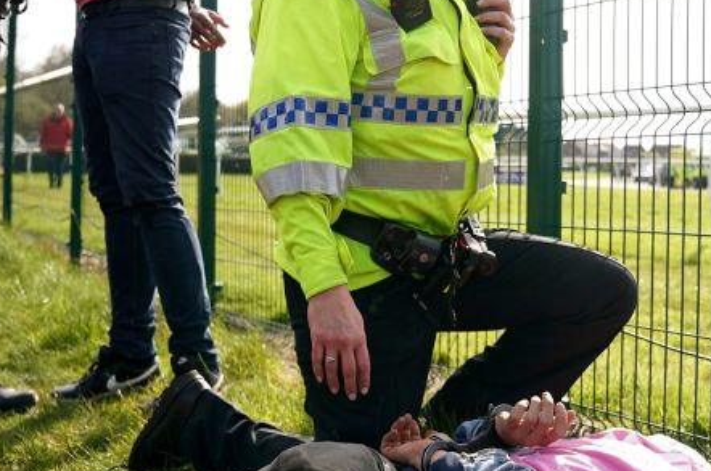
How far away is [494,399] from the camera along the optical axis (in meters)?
3.29

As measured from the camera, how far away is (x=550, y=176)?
3714 mm

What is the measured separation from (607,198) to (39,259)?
5.52m

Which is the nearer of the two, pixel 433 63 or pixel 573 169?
pixel 433 63

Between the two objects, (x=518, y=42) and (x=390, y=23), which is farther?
(x=518, y=42)

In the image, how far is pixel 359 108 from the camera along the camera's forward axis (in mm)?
2878

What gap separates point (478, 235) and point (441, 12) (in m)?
0.57

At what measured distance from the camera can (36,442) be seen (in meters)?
3.73

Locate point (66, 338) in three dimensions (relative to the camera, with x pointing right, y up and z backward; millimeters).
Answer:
(-1321, -470, -5412)

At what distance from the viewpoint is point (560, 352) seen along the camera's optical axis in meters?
3.17

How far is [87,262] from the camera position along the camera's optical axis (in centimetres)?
921

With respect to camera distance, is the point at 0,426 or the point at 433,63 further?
the point at 0,426

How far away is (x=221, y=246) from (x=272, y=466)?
467 cm

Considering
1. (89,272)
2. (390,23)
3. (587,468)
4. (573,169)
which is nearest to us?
(587,468)

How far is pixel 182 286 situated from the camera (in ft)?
12.9

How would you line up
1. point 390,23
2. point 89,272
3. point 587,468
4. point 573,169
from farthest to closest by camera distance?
point 89,272
point 573,169
point 390,23
point 587,468

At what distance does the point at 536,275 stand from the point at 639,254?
859mm

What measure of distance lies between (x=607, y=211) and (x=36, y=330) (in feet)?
10.2

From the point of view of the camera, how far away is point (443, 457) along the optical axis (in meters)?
2.42

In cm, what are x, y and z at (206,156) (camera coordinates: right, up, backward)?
(-79, 42, -629)

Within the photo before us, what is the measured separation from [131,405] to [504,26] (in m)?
1.84

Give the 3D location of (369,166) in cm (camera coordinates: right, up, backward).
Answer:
(3, 17, -288)

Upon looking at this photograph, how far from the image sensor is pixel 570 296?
3.11 m
